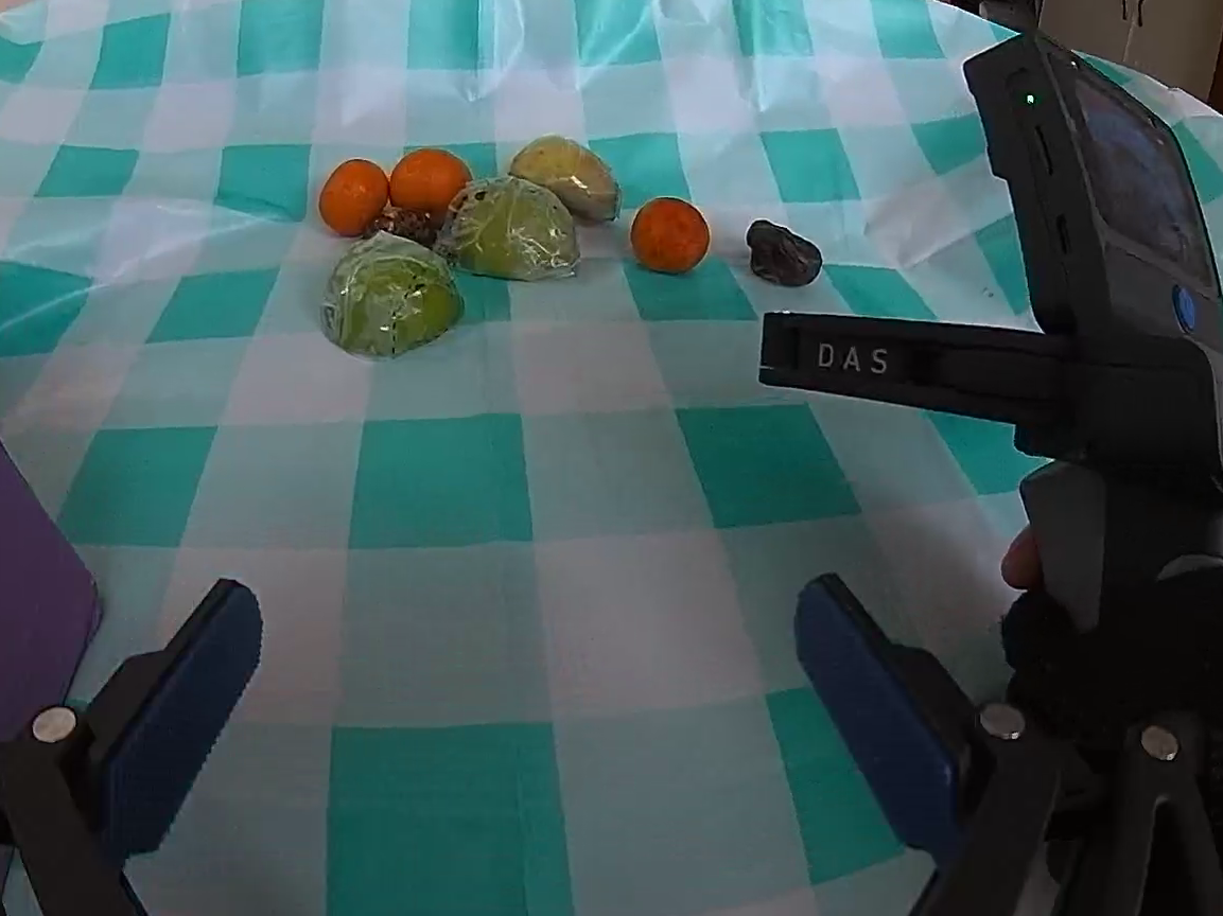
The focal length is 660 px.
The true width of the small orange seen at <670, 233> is 3.9 cm.
